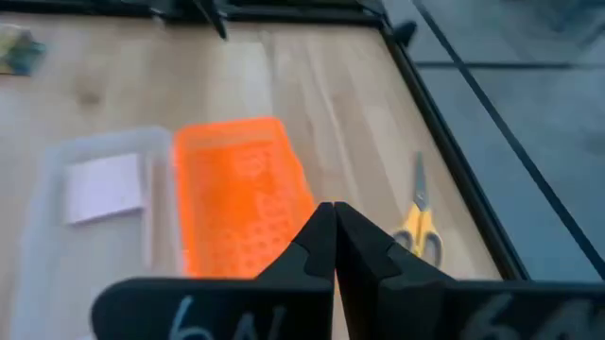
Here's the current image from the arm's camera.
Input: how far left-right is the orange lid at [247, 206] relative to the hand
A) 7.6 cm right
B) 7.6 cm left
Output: B
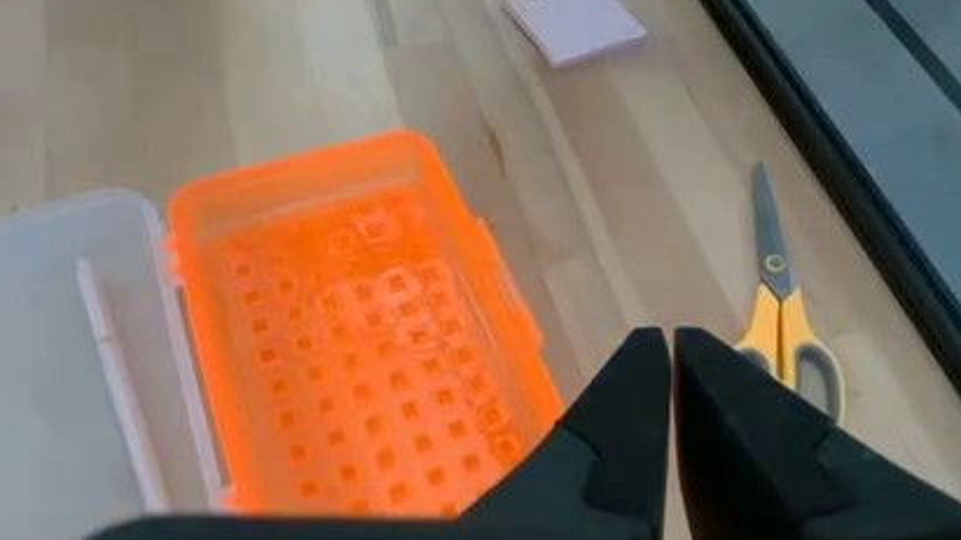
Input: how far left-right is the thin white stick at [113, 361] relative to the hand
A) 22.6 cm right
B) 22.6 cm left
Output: B
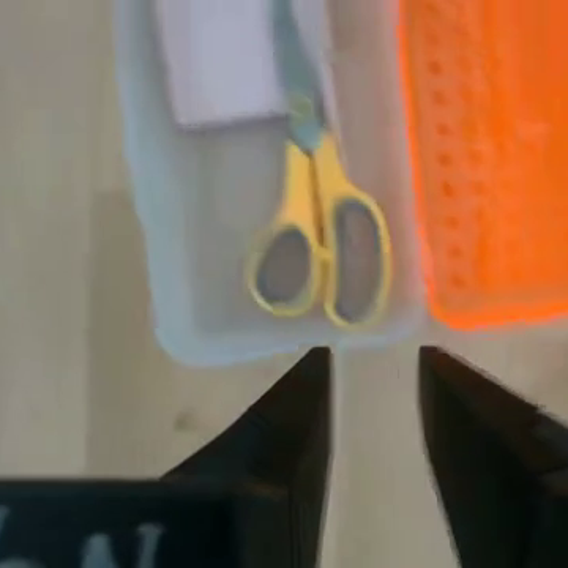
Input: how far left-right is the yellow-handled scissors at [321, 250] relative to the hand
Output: 1.1 cm left.
